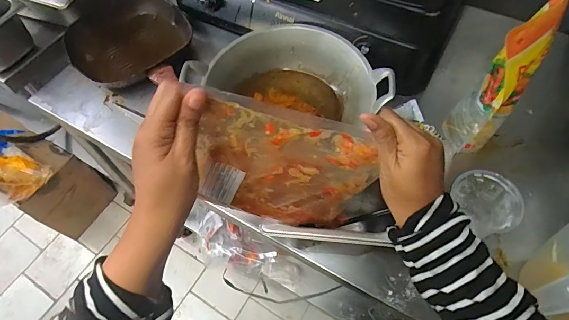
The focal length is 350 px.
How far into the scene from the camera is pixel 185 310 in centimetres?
130.4

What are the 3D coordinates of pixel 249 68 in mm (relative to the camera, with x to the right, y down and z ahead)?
(-67, -176, 681)

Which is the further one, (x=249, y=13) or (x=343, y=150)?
(x=249, y=13)

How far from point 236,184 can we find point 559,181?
60.1 cm

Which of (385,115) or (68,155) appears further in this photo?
(68,155)

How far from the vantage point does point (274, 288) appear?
4.025ft

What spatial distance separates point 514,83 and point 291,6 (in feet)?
1.376

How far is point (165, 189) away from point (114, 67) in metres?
0.618

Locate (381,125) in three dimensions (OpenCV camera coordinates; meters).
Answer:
(0.088, -0.031, 0.322)

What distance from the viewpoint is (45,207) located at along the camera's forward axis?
4.079 ft

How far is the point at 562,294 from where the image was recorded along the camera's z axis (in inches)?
14.28

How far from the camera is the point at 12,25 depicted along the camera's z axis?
73.6 cm

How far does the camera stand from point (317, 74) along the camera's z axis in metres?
0.678

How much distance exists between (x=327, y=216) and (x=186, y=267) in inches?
43.99

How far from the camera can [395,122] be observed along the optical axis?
0.330m

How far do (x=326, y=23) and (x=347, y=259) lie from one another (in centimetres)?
43.5

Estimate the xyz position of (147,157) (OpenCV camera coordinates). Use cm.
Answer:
(-10.6, -0.2, 27.4)

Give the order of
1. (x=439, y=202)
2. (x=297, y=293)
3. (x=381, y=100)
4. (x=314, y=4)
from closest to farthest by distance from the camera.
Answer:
1. (x=439, y=202)
2. (x=381, y=100)
3. (x=314, y=4)
4. (x=297, y=293)

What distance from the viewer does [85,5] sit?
2.538 feet

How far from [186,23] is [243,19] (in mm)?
127

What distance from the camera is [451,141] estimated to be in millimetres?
608

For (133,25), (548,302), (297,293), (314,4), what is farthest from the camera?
(297,293)

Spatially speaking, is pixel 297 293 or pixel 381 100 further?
pixel 297 293
